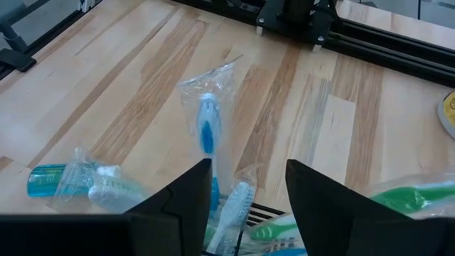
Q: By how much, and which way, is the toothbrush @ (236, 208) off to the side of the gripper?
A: left 0.2 inches
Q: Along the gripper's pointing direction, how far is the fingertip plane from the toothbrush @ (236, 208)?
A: about 1.1 inches
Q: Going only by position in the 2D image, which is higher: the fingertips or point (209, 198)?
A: the fingertips
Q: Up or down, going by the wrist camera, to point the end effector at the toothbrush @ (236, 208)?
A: down
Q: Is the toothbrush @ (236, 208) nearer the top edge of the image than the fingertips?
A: no
